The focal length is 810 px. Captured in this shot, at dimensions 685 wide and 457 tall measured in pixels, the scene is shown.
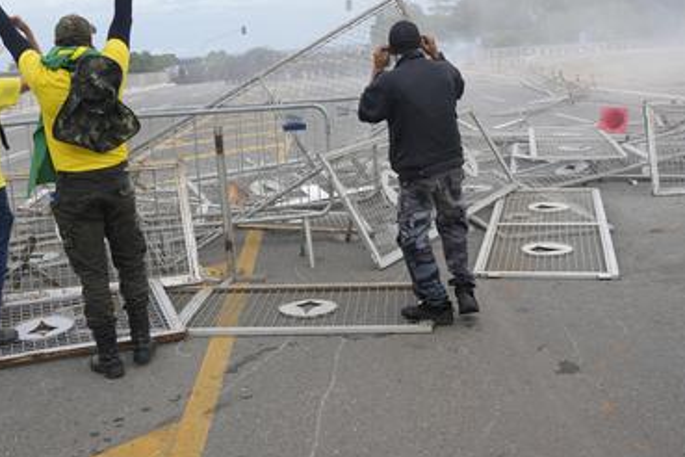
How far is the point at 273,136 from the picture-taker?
7.99m

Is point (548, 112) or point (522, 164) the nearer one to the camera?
point (522, 164)

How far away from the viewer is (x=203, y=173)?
8.64 meters

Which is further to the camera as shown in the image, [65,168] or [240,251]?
[240,251]

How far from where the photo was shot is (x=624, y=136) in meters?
12.1

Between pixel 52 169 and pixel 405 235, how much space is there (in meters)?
2.13

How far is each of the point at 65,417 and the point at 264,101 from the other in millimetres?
4665

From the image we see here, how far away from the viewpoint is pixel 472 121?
855cm

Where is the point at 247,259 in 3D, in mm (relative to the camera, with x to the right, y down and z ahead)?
(-826, 260, 7045)

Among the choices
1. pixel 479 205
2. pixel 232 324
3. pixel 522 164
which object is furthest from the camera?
pixel 522 164

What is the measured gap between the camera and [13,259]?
6185 mm

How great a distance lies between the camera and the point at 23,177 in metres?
5.65

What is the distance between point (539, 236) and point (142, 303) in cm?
368

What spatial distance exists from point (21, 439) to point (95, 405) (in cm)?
42

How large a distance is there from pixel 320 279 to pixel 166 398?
7.42 ft

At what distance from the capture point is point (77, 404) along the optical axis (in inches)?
163

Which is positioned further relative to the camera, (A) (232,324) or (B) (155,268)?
(B) (155,268)

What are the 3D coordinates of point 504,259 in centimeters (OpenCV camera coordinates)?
(125, 23, 635)

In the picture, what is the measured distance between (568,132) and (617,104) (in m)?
10.7

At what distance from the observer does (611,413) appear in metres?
3.70

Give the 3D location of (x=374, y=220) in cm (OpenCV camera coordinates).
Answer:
(28, -8, 729)

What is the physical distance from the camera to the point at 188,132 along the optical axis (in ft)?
24.6

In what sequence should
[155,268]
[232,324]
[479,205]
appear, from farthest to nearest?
[479,205], [155,268], [232,324]
